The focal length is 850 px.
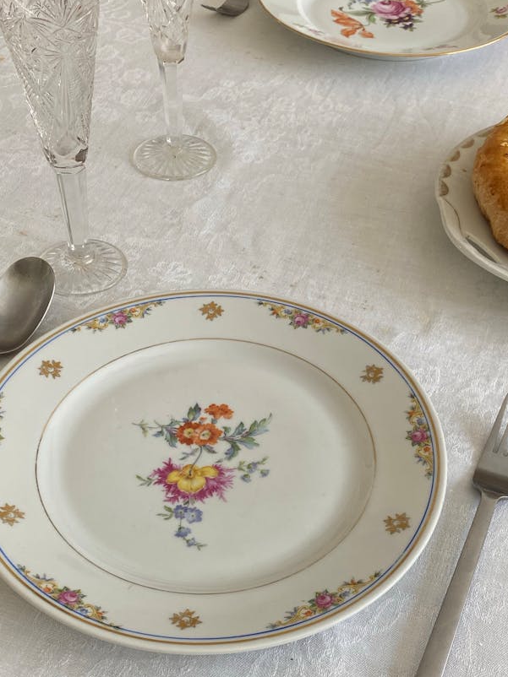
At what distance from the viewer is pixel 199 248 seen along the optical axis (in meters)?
0.71

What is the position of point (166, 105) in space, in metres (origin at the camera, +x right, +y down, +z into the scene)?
(-0.08, -0.22, 0.80)

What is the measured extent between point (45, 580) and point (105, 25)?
0.77 metres

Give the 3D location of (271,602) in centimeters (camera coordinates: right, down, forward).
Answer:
(1, 14, 44)

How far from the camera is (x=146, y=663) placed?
0.43 m

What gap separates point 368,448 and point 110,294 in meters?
0.25

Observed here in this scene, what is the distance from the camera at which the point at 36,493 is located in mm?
494

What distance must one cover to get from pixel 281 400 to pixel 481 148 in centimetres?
31

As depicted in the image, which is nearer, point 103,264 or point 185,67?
point 103,264

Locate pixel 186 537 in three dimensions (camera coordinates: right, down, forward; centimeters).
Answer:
(-4, 11, 48)

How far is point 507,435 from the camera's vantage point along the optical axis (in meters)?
0.55

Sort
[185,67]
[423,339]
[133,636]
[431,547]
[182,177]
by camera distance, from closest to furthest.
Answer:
[133,636] < [431,547] < [423,339] < [182,177] < [185,67]

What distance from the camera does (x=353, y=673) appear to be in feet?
1.40

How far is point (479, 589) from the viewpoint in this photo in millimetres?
470

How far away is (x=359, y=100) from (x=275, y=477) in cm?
52

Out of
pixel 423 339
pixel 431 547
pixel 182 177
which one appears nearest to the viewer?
pixel 431 547

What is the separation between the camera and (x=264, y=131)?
852 millimetres

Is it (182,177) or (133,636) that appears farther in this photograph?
(182,177)

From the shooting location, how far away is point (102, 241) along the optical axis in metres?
0.71

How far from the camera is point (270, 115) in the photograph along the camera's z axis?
874 millimetres

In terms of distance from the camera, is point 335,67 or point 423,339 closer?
point 423,339

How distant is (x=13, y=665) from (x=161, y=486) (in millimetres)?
131

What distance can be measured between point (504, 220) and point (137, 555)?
38 cm
